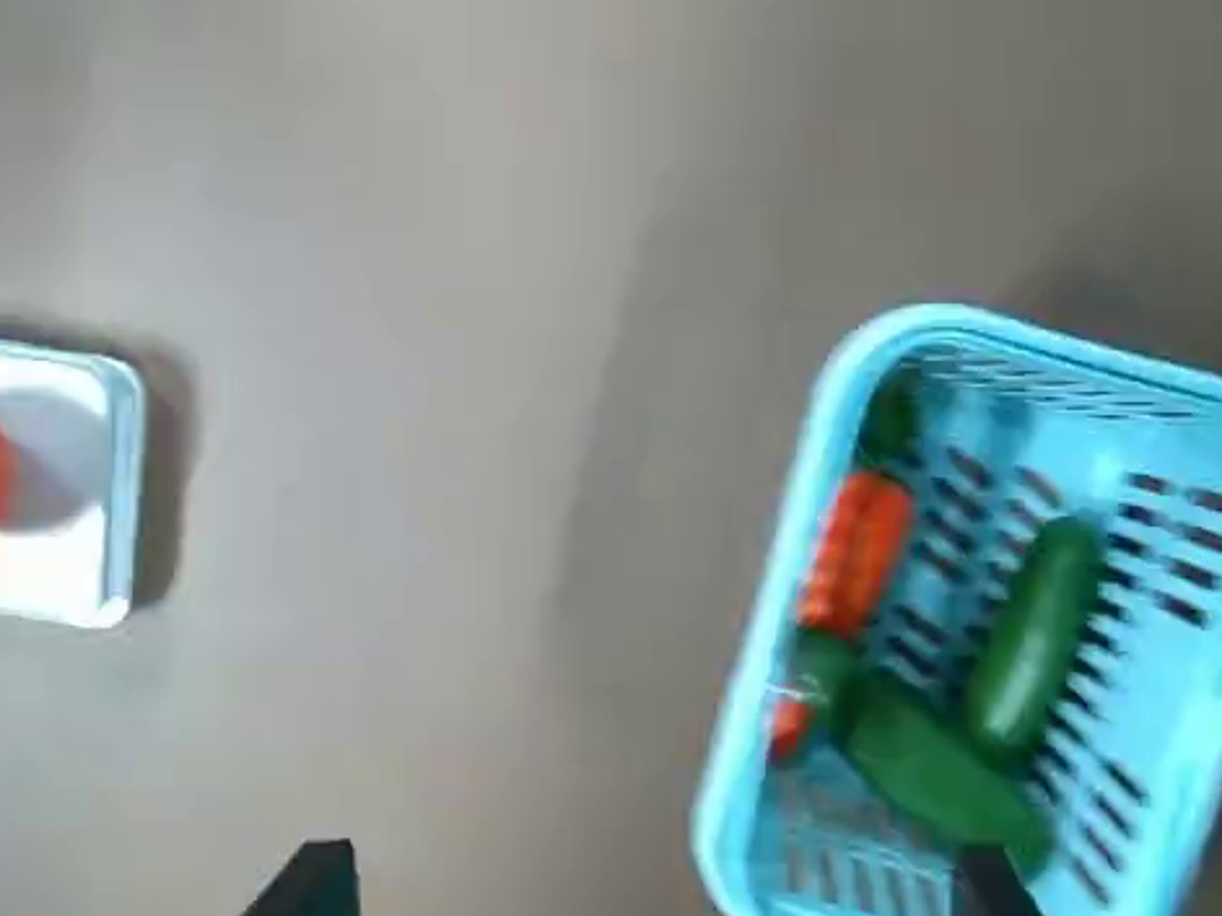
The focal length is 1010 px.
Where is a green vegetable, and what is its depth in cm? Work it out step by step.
Location: (1015, 683)
Endpoints: (984, 753), (1087, 523)
Apparent span = sqrt((1087 - 984)^2 + (753 - 523)^2) = 252 px
Real span ≈ 13.1 cm
Distance = focal length * real span / apparent span = 1010 * 13.1 / 252 = 52.5 cm
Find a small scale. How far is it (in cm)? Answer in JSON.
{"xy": [71, 411], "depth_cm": 51.7}
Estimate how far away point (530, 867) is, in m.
0.58
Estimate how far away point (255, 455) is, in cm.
55.1
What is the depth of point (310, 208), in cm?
53.2
